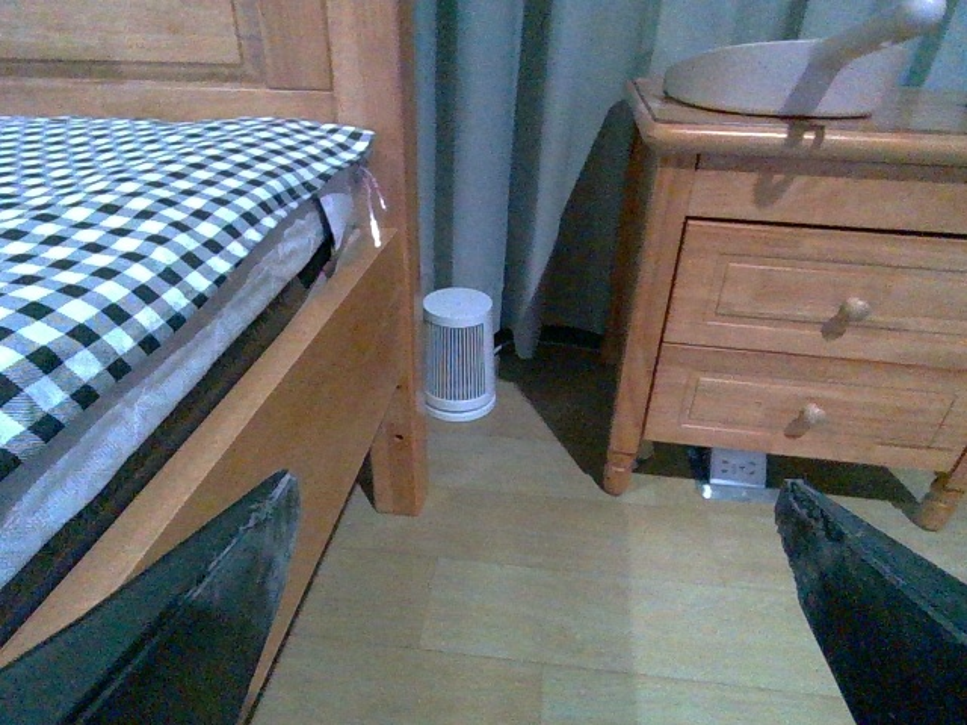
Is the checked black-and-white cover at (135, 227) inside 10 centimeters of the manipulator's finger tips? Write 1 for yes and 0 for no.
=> 0
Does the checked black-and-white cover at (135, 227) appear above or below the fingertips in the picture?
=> above
